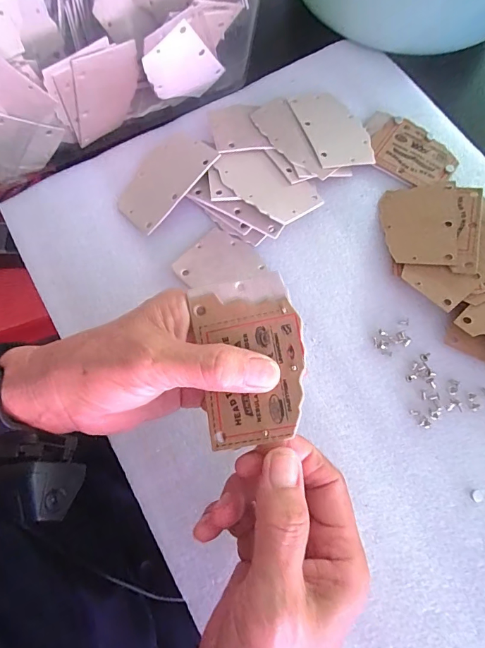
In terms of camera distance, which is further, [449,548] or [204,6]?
[204,6]

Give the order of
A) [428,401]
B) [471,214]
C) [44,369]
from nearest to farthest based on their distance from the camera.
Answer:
[44,369]
[428,401]
[471,214]

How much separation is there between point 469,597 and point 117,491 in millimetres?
290

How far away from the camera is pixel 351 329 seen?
290mm

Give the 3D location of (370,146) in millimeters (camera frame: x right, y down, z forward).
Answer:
(108, -149, 334)

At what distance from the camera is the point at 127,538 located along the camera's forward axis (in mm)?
363

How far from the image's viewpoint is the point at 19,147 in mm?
308

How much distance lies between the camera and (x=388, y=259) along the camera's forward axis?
0.999 feet

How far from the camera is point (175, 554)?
0.251 meters

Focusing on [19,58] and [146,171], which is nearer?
[19,58]

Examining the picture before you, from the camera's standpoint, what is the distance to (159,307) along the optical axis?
0.206m

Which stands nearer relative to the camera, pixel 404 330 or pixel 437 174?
pixel 404 330

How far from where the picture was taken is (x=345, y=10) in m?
0.353

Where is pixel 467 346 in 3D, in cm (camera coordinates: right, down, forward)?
(16.0, 1.6, 28.2)

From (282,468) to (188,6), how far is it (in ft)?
1.009

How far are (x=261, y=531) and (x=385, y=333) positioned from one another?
6.78 inches

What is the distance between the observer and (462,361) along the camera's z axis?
28.0 centimetres

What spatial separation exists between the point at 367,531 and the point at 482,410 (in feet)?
0.375

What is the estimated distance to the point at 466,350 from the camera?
282 millimetres

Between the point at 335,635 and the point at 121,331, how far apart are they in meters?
0.162

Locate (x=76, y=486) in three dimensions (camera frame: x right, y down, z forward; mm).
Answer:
(-92, 90, 220)

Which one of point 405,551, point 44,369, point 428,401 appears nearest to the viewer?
point 44,369

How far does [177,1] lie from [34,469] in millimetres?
319
